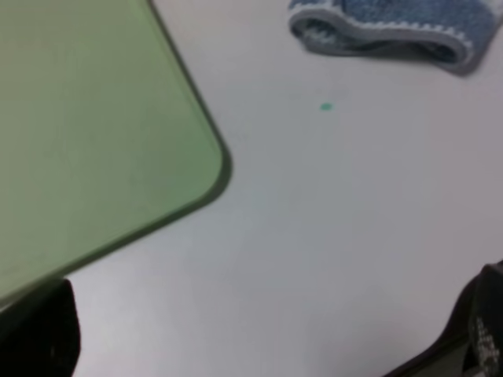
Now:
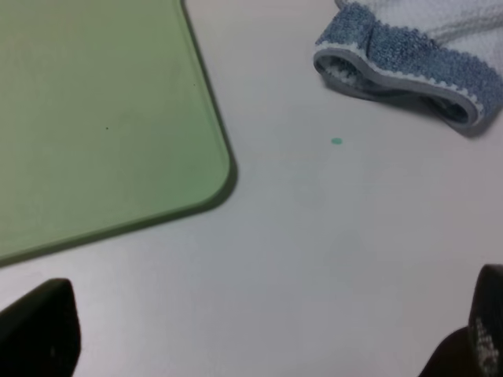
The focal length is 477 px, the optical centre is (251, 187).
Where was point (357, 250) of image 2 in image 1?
[365, 217]
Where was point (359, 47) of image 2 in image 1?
[334, 4]
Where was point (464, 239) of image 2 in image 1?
[471, 186]
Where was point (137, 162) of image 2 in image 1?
[130, 167]
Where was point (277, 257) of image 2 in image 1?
[286, 237]
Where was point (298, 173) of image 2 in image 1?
[292, 149]
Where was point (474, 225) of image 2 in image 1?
[479, 168]
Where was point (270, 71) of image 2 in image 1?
[247, 45]
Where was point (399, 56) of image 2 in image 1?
[378, 4]
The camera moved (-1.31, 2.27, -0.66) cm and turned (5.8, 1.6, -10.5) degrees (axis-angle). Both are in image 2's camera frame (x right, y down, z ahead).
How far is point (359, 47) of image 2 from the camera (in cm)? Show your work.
Match in image 1: (334, 4)
Lens distortion: small
With the camera's turn undone = (334, 4) rotated by (-5.8, -1.6, 10.5) degrees = (344, 74)
Shift in y = 74 - 47 = 27 px
Pixels from centre = 74 - 187 = -113 px
Depth = (focal length * move down - pixels from centre * move ahead) / shift = (477 * 2.27 - (-113) * (-0.66)) / 27 = (1082.79 - 74.58) / 27 = 1008.21 / 27 = 37.3 cm
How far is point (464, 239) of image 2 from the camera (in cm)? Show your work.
Match in image 1: (471, 186)
Lens distortion: small
With the camera's turn undone = (471, 186) rotated by (-5.8, -1.6, 10.5) degrees = (449, 273)
Shift in y = 273 - 239 = 34 px
Pixels from centre = 273 - 187 = 86 px
Depth = (focal length * move down - pixels from centre * move ahead) / shift = (477 * 2.27 - 86 * (-0.66)) / 34 = (1082.79 - (-56.76)) / 34 = 1139.55 / 34 = 33.5 cm
